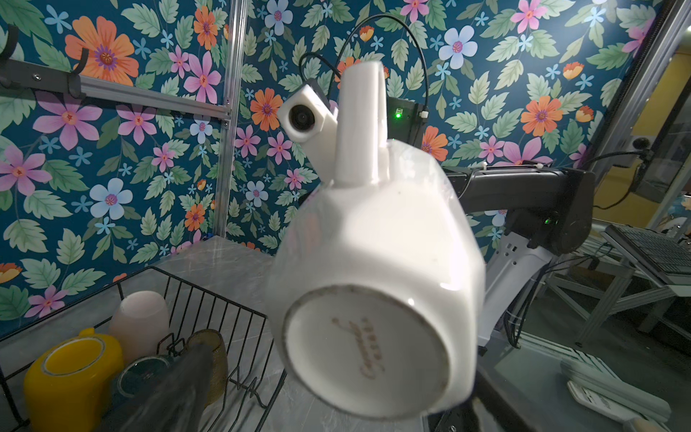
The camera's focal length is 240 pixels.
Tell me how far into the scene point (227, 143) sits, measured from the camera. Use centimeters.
80.8 cm
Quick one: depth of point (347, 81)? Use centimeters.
9.1 cm
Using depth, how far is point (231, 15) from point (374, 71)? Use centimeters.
83.5 cm
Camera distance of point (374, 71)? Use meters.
0.090 m
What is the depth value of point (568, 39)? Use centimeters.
55.6 cm
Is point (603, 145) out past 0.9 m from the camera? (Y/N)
N
